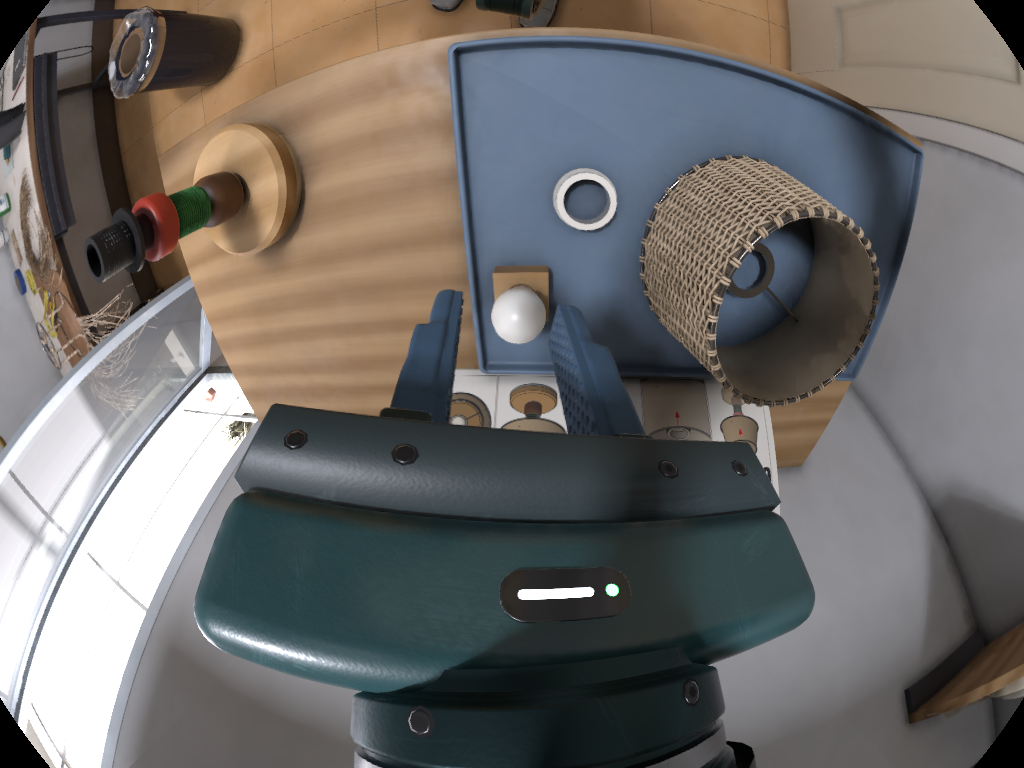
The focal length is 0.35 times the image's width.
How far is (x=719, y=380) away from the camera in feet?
0.78

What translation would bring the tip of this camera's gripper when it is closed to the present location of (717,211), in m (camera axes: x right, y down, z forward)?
(0.147, -0.094, 0.057)

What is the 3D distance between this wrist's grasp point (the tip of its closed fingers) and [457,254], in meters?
0.21

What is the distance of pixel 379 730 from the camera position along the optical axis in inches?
1.09

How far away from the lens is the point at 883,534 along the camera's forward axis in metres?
0.34

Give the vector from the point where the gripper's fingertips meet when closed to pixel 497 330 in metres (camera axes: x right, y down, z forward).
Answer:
(-0.010, -0.016, 0.142)

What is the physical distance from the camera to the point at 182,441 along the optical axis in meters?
2.13

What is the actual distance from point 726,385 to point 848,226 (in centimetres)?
15.3

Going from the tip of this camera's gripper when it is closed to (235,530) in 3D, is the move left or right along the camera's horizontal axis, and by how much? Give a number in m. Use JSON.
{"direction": "left", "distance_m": 0.039}

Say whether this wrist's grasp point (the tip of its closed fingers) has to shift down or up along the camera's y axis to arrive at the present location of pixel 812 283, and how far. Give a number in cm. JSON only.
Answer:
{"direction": "up", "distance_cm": 7.9}

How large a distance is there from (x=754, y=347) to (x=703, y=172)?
0.20 m

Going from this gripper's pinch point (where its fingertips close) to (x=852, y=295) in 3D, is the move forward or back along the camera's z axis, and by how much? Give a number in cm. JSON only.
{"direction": "forward", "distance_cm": 5.8}

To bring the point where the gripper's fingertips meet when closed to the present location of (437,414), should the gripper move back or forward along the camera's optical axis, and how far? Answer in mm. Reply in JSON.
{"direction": "back", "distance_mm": 64}

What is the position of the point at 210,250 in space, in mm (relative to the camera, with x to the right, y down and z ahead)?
(-391, -173, 332)

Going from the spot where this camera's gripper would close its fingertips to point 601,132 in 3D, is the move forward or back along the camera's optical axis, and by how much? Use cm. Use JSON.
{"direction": "forward", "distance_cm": 9.3}

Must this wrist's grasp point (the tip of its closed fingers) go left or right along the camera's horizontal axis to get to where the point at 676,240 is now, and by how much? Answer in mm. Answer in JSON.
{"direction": "right", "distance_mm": 129}

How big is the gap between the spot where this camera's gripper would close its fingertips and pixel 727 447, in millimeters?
102

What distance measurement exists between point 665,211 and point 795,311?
19.9cm

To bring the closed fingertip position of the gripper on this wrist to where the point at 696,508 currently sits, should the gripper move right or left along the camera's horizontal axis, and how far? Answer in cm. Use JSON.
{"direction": "right", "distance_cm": 3.7}

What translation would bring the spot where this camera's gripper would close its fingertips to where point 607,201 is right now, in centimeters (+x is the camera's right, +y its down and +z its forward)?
(8.5, -13.0, 12.9)
